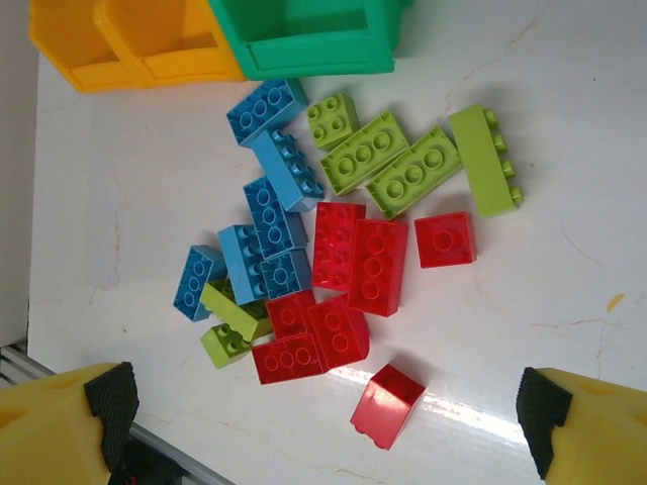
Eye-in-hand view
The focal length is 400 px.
> Suppose a gust pushed the lime green lego at (x=479, y=140) leftward in the camera's view. Would that bring it nearer to the light blue brick at (x=299, y=192) side to side?
yes
> On which side of the lime brick at (x=432, y=161), left or right as the camera sees it, should a brace go so it doesn't tip when the gripper pulls it sideways?
left
> To slide the lime brick at (x=432, y=161) to the nearest side edge of the photo, which way should it move, right or left?
right
> After turning the printed photo 180 degrees, which side of the lime green lego at (x=479, y=140) is the light blue brick at (x=299, y=192) on, left or right?
right
